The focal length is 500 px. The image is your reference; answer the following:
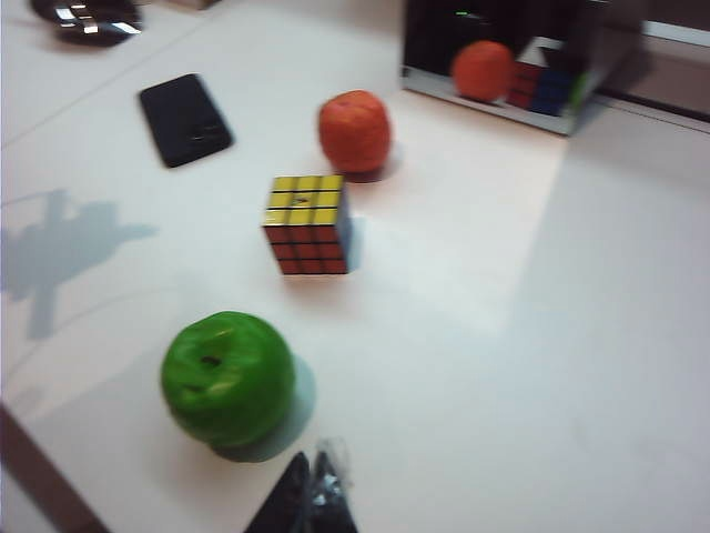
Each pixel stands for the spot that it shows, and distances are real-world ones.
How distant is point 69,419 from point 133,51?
551mm

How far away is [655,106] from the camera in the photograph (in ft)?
1.629

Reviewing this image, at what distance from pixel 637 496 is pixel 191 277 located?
353 millimetres

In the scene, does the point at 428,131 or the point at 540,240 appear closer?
the point at 540,240

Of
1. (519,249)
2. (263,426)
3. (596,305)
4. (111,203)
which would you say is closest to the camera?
(263,426)

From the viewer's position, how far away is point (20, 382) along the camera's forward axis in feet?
1.252

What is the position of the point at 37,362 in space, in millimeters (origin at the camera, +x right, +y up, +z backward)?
(-251, -76, -392)

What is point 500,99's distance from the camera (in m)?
0.504

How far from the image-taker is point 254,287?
413 mm

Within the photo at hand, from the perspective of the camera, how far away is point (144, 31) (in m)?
0.747

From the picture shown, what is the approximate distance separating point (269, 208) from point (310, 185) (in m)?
0.037

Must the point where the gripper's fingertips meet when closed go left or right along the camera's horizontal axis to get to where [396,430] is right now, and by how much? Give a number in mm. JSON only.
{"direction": "right", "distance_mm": 31}

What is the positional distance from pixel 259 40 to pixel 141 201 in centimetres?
31.2

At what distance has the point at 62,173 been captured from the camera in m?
0.548

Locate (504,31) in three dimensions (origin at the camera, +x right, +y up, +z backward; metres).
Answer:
(0.133, 0.217, -0.472)

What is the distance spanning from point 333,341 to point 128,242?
0.229 metres

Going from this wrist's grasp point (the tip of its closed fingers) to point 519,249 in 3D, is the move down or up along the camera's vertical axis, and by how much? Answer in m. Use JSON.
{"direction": "up", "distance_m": 0.050}

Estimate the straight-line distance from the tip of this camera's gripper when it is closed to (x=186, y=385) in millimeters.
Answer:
211

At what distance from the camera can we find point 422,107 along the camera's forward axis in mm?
544

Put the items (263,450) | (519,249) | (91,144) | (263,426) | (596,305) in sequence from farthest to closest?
(91,144) → (519,249) → (596,305) → (263,450) → (263,426)

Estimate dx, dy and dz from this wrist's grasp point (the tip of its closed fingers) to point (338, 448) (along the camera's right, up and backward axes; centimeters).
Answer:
(-0.5, -7.9, -22.4)

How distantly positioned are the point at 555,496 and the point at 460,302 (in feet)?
0.466

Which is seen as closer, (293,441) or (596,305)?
(293,441)

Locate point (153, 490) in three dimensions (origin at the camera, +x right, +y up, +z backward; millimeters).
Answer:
(-130, -141, -318)

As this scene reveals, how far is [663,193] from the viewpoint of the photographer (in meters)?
0.422

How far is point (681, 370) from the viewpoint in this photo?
1.066 feet

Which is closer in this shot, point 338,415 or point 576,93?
point 338,415
